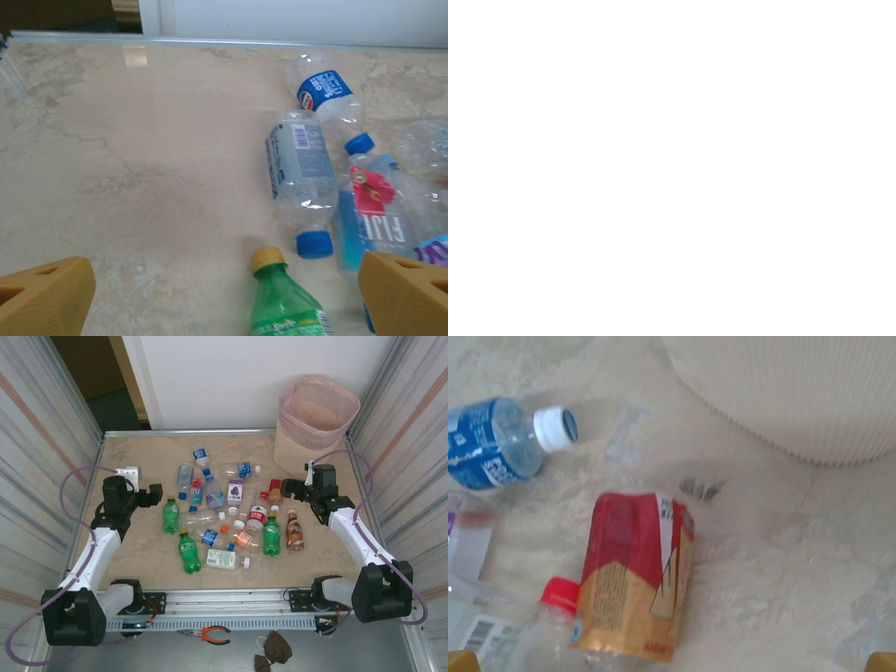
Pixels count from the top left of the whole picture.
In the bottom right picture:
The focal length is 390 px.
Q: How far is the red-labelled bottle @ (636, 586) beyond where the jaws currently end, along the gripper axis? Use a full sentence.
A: Counting only the direction the gripper points, the red-labelled bottle @ (636, 586) is ahead of the jaw tips by 3.9 inches.
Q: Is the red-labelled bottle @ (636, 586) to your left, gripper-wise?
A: yes
